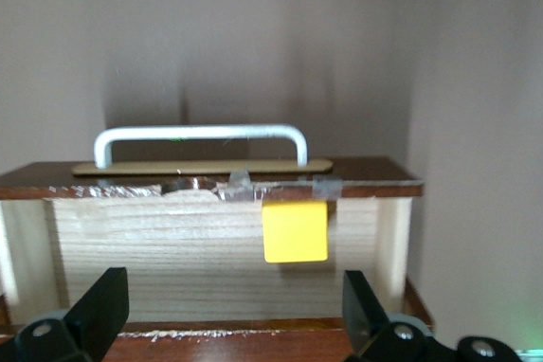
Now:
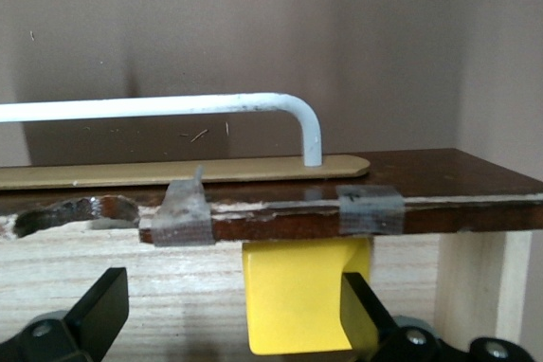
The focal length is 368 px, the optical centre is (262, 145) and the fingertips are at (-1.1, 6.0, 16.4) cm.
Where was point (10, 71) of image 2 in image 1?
[100, 94]
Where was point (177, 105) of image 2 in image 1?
[231, 131]
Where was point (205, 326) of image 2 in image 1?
[237, 258]
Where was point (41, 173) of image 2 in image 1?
[155, 165]
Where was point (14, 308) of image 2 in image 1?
[124, 244]
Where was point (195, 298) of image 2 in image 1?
[232, 241]
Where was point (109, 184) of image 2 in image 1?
[197, 172]
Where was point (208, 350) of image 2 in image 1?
[238, 273]
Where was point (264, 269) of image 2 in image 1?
[274, 216]
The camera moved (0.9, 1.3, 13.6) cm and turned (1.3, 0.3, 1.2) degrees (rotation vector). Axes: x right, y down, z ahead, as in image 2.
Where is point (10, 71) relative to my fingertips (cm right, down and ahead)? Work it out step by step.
Match in image 1: (100, 94)
Lens distortion: small
With the camera's turn undone = (100, 94) rotated by (-1.3, -0.3, -1.2) degrees = (97, 106)
Parallax in x = 97 - 10 = 87 px
Pixels from centre = 97 - 262 = -165 px
Depth = (focal length * move right - pixels from centre * move ahead) / parallax = (368 * 0.9 - (-165) * 13.6) / 87 = (331.2 - (-2244)) / 87 = 2575.2 / 87 = 29.6 cm
Right of the camera: about -20.6 cm
Down from the camera: about -6.0 cm
From the fingertips = (right, down, depth) - fingertips = (-20.6, -6.0, 29.6) - (-1.1, 6.0, 16.4) = (-19.5, -12.0, 13.2) cm
Is that point where the fingertips would close? no
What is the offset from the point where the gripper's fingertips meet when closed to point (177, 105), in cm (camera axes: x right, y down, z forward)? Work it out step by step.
Match in image 1: (231, 131)
Lens distortion: small
With the camera's turn undone = (231, 131) rotated by (-1.3, -0.3, -1.2) degrees = (229, 140)
Parallax in x = 229 - 177 = 52 px
Pixels from centre = 229 - 262 = -33 px
Depth = (focal length * move right - pixels from centre * move ahead) / parallax = (368 * 0.9 - (-33) * 13.6) / 52 = (331.2 - (-448.8)) / 52 = 780 / 52 = 15.0 cm
Right of the camera = (x - centre x) * depth / focal length = (177 - 262) * 15.0 / 368 = -3.5 cm
Down from the camera = (y - centre y) * depth / focal length = (105 - 145) * 15.0 / 368 = -1.6 cm
From the fingertips = (right, down, depth) - fingertips = (-3.5, -1.6, 15.0) - (-1.1, 6.0, 16.4) = (-2.4, -7.6, -1.4) cm
Is that point where the fingertips would close? no
